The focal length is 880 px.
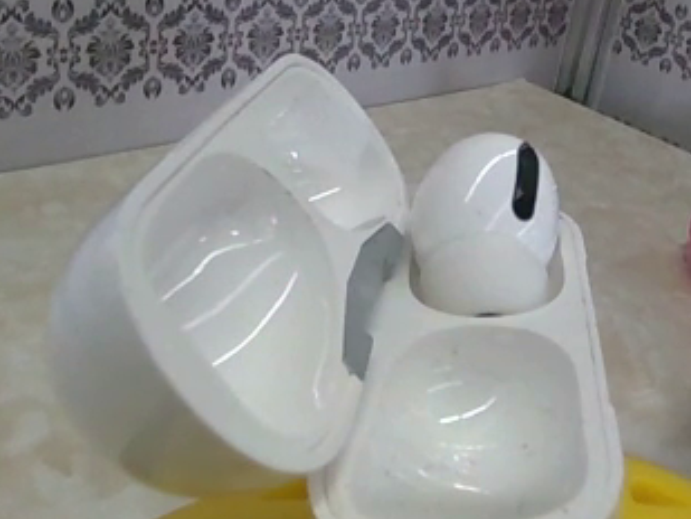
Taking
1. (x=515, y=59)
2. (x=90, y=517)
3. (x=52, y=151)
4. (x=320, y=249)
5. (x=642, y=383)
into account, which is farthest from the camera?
(x=515, y=59)

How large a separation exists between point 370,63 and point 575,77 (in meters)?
0.289

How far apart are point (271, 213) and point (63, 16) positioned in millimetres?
509

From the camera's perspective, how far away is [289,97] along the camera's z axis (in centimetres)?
9.0

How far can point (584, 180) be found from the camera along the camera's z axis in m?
0.663

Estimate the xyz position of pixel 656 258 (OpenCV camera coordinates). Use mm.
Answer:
(207, 0, 567)

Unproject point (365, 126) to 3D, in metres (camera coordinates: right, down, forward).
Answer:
(0.002, -0.015, 0.099)

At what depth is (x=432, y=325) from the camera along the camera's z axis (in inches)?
3.00

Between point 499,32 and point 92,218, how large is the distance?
450 mm

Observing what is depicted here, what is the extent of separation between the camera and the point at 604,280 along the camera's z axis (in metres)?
0.531

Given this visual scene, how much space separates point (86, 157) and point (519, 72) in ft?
1.483

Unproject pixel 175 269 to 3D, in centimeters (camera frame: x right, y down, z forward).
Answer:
(-1.1, 0.1, 6.3)

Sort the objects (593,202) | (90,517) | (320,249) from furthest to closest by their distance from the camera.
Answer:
(593,202)
(90,517)
(320,249)

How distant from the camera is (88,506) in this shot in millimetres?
341

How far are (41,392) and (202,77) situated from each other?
29.2 cm

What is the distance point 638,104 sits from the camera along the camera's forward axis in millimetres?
876

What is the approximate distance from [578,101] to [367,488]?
891mm

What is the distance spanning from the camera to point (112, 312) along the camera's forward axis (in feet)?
0.176

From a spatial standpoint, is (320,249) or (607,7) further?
(607,7)

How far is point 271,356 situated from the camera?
2.56 inches

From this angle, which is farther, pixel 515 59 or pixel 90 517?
pixel 515 59

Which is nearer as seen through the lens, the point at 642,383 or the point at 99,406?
the point at 99,406

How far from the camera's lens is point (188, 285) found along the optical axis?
2.49 inches
